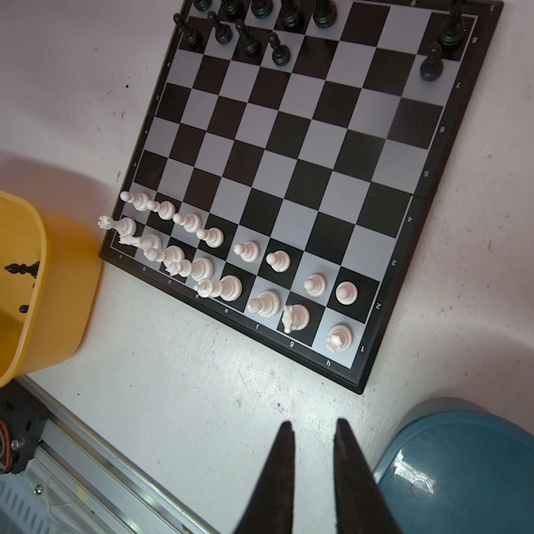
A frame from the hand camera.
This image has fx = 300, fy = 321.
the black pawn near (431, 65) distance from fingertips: 237 mm
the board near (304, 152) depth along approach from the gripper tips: 197 mm
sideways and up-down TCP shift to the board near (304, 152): 2 mm left, 54 mm up
